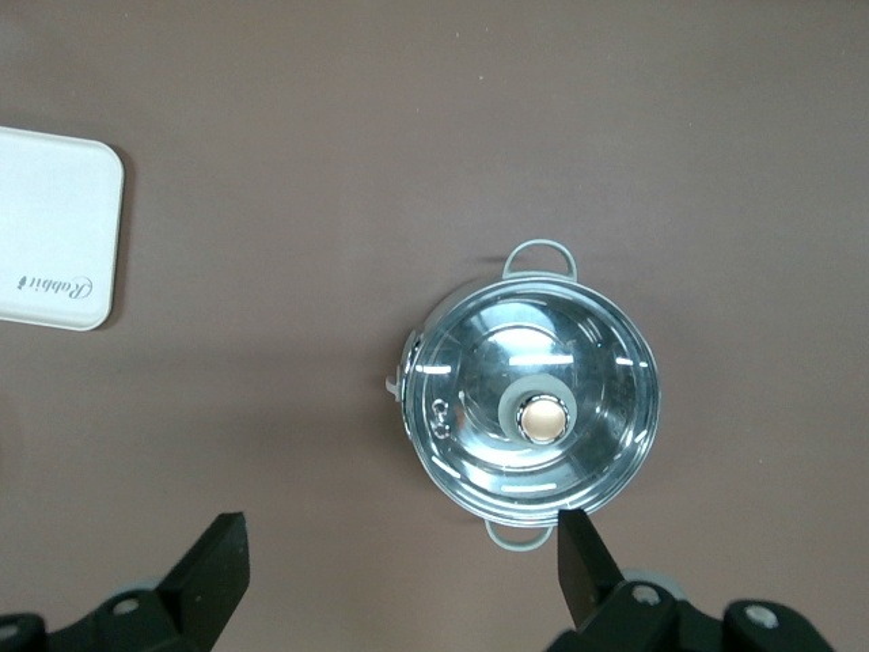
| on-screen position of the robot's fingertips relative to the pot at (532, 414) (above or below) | below |
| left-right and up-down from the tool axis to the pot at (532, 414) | right 9 cm; down 5 cm |
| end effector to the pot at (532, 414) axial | 28 cm |
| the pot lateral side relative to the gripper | right |
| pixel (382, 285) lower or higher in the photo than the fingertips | higher |
